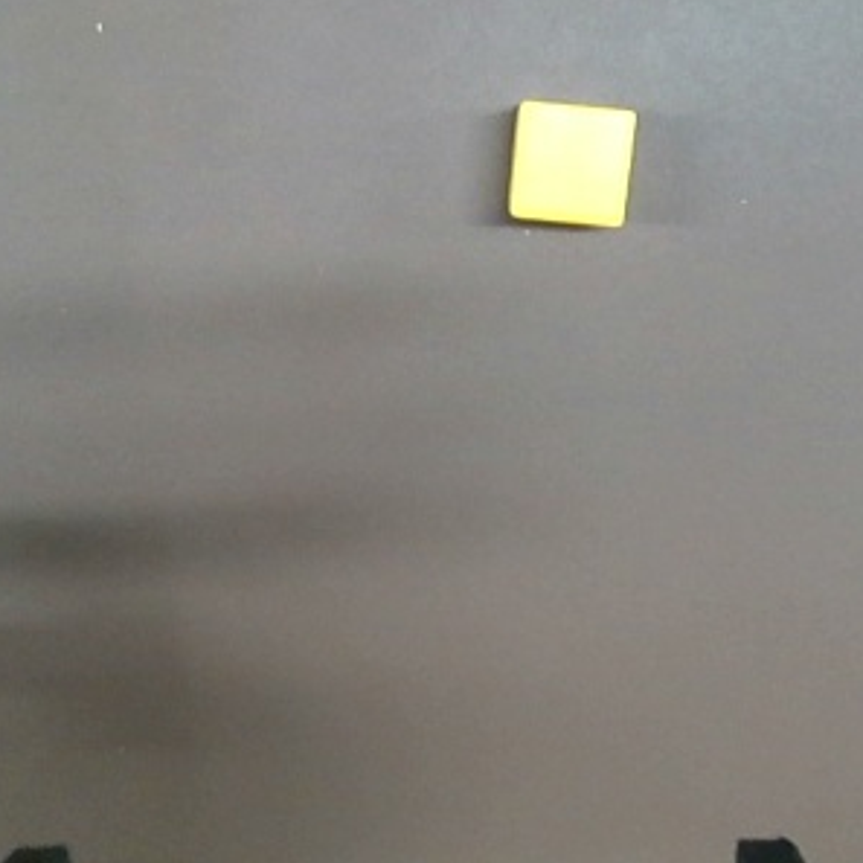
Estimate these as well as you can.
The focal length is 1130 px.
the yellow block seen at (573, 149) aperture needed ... 5.1cm
